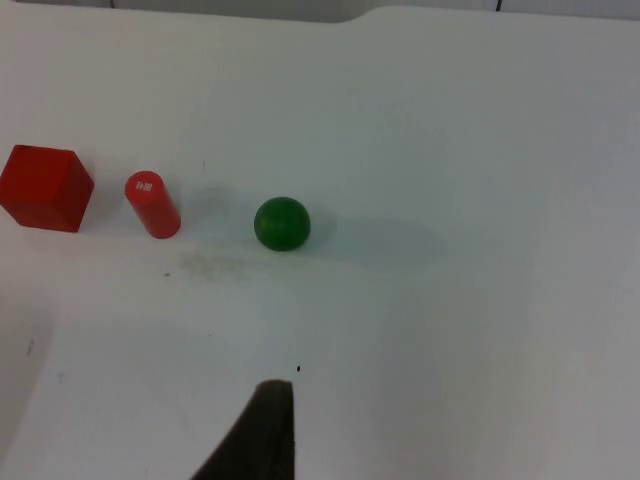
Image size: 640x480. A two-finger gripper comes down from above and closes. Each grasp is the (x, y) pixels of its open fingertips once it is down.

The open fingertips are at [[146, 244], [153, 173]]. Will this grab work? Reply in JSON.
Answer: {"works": true}

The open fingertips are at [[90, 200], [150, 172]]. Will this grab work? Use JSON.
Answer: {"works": false, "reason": "slips"}

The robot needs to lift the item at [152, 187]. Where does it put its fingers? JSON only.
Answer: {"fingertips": [[124, 222], [184, 194]]}

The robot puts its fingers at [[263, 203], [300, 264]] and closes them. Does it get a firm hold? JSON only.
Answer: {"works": true}

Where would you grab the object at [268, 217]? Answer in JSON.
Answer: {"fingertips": [[242, 238], [322, 226]]}

